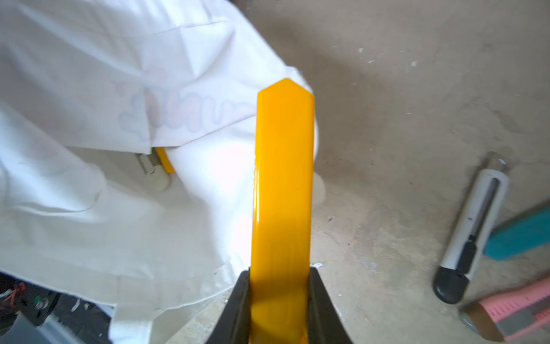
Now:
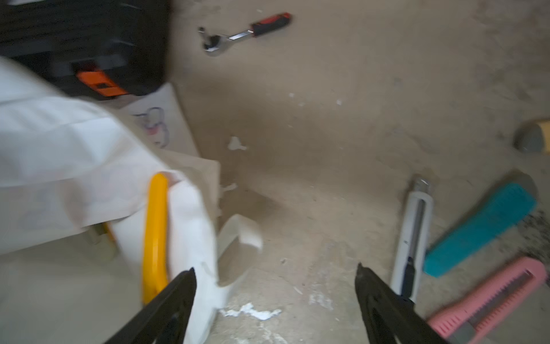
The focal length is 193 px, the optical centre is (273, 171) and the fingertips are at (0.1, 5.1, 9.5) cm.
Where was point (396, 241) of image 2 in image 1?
[456, 218]
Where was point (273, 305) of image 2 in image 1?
[315, 258]
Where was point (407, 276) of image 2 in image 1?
[466, 253]
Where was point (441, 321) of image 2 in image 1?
[495, 303]
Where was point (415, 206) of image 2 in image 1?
[487, 185]
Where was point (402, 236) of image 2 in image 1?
[465, 213]
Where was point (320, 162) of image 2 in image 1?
[384, 125]
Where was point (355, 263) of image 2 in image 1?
[407, 233]
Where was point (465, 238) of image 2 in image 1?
[539, 226]
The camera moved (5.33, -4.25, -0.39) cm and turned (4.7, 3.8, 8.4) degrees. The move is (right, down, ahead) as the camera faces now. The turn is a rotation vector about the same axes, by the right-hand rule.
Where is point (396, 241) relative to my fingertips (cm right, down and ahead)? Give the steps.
Match in image 1: (456, 218)
Lens distortion: small
With the camera's turn undone = (456, 218) rotated by (-4.7, -3.8, -8.4) degrees = (442, 206)
Disparity in x = 442 − 396 = 46 px
Pixels from centre = 442 − 273 = 169 px
Depth = (focal length × move right − pixels from centre × move ahead) ÷ disparity = (193 × 5.33 − 169 × (-0.39)) ÷ 46 = (1028.69 − (-65.91)) ÷ 46 = 1094.6 ÷ 46 = 23.8 cm
Right of the camera ≈ 15.1 cm
Down from the camera ≈ 8.1 cm
From the fingertips = (right, down, depth) − fingertips = (15.1, 8.1, 23.8) − (0.1, 5.1, 9.5) = (15.0, 3.0, 14.3) cm
Is that point where the fingertips would close? no
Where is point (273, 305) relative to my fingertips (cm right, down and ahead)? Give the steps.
Match in image 1: (315, 258)
Lens distortion: small
With the camera's turn undone = (315, 258) rotated by (-4.7, -3.8, -8.4) degrees = (317, 270)
Disparity in x = 317 − 273 = 44 px
Pixels from centre = 317 − 273 = 44 px
Depth = (focal length × move right − pixels from centre × move ahead) ÷ disparity = (193 × 5.33 − 44 × (-0.39)) ÷ 44 = (1028.69 − (-17.16)) ÷ 44 = 1045.85 ÷ 44 = 23.8 cm
Right of the camera ≈ 0.0 cm
Down from the camera ≈ 15.3 cm
From the fingertips = (right, down, depth) − fingertips = (0.0, 15.3, 23.8) − (0.1, 5.1, 9.5) = (-0.1, 10.2, 14.3) cm
Is that point where the fingertips would close? no
